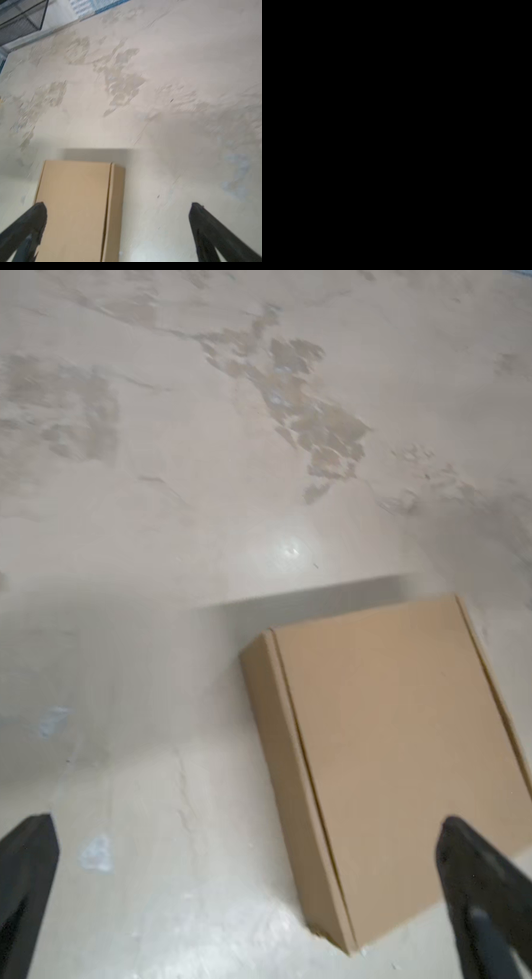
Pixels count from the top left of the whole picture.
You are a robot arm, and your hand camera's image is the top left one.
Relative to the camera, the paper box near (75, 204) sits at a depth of 23.0 centimeters.
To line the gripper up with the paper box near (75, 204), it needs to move 6.3 centimeters left.
